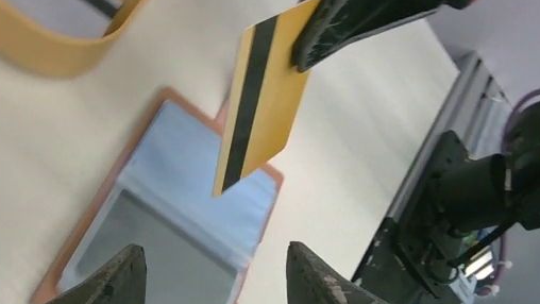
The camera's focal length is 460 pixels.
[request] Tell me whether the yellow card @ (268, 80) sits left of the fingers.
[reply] No
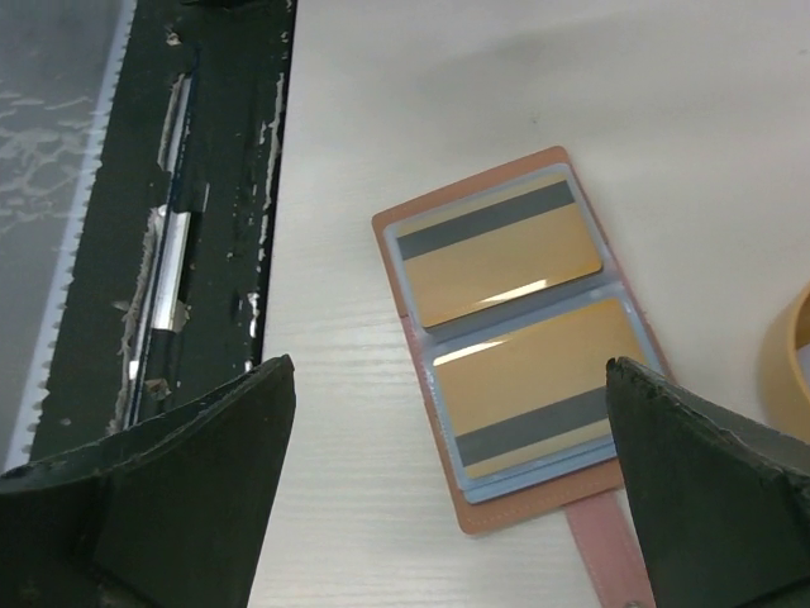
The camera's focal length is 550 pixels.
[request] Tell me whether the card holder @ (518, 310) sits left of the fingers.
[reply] No
